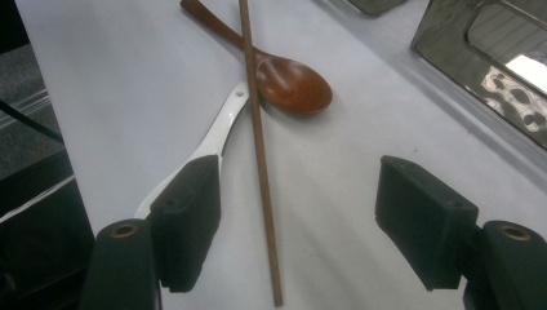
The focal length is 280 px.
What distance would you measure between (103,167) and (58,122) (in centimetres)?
6.3

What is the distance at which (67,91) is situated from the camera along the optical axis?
0.228 m

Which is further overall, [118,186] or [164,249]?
[118,186]

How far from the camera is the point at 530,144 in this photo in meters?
0.179

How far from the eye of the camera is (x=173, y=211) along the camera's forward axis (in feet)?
0.220

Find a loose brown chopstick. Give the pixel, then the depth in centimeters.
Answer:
[258, 149], 18.5 centimeters

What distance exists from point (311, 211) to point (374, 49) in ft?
0.468

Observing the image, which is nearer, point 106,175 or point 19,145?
point 106,175

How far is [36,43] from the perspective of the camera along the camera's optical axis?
256 mm

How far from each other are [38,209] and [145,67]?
16.4cm

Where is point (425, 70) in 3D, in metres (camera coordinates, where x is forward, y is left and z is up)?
(0.211, -0.115, 0.064)

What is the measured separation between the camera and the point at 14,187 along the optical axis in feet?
1.031

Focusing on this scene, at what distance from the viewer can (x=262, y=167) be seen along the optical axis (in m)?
0.181

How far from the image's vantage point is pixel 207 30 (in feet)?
0.810

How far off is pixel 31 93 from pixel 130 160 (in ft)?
4.091

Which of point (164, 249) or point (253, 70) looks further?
point (253, 70)

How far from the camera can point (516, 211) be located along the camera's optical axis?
161mm

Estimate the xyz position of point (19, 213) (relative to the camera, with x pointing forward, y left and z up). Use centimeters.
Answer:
(25.2, 22.9, -5.3)
